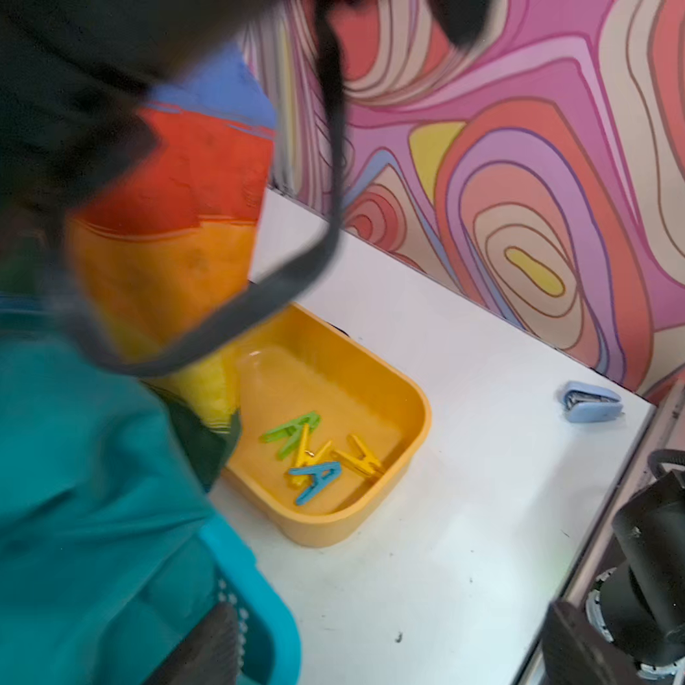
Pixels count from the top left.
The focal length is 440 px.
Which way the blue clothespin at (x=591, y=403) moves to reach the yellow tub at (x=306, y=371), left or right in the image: left.
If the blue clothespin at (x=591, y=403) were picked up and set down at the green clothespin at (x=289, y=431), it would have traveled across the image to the left.
